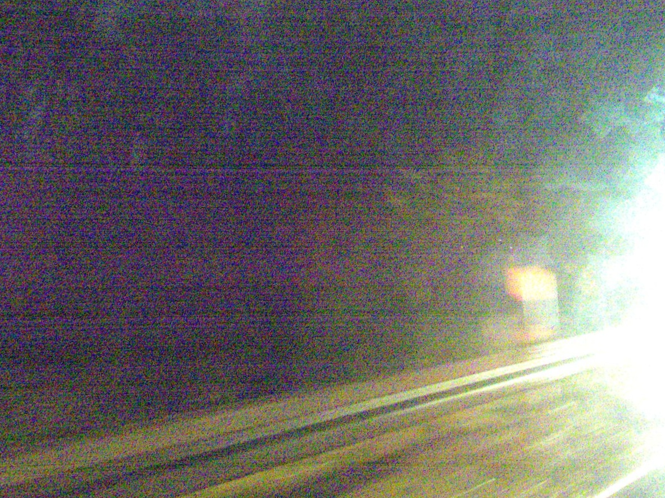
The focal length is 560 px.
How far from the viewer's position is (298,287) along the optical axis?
24.2ft

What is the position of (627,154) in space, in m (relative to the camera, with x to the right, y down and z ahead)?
(7.80, -2.41, 14.48)

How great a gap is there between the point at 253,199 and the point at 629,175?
11.8 metres

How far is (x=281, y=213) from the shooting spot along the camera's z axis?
7183 mm

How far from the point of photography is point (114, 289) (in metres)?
6.42

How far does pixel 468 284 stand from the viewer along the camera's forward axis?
8.38m

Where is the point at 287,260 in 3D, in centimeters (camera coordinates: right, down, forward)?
(-66, 16, 823)

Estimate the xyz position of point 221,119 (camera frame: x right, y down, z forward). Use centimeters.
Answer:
(-957, -1073, 4818)

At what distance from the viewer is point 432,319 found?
8.09m

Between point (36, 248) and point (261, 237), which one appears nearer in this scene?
point (36, 248)

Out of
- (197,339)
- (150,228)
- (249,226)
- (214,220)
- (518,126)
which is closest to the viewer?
(150,228)

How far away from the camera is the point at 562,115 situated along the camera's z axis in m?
50.5

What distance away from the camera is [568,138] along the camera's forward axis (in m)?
46.1

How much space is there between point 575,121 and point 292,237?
152 feet

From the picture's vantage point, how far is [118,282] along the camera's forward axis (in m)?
6.03

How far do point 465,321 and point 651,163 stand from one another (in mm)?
8990

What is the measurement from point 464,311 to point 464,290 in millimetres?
595

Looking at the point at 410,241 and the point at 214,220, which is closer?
the point at 214,220

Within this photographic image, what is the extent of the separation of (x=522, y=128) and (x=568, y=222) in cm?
4279

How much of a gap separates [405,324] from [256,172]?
3.00 m

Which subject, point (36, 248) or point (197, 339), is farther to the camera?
point (197, 339)

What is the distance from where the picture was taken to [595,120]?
45.6 metres

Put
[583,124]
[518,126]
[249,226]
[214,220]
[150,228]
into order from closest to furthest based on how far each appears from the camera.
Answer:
[150,228], [214,220], [249,226], [583,124], [518,126]
